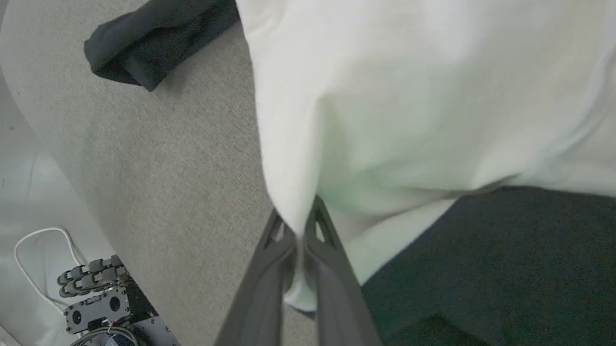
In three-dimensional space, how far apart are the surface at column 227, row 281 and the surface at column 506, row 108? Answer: 7 inches
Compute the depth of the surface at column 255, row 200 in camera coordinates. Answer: 7 inches
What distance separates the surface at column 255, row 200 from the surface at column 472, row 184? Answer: 5 inches
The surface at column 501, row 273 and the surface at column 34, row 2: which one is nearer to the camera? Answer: The surface at column 501, row 273
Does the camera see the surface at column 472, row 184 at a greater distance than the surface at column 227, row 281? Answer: No
